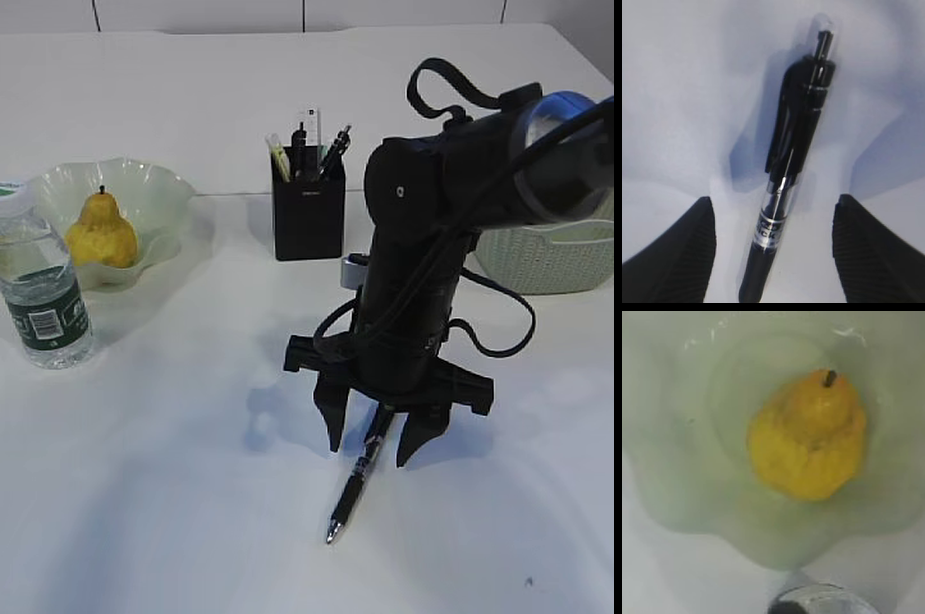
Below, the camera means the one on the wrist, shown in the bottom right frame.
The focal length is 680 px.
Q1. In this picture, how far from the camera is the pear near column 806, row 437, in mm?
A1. Looks like 375 millimeters.

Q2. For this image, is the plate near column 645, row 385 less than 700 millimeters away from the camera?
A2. Yes

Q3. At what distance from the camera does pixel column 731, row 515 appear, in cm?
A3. Maybe 41.4 centimeters.

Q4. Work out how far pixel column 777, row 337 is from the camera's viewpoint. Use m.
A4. The camera is 0.458 meters from pixel column 777, row 337.

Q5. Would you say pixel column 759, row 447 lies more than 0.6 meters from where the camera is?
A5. No

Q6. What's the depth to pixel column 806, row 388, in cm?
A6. 36.4 centimeters from the camera.

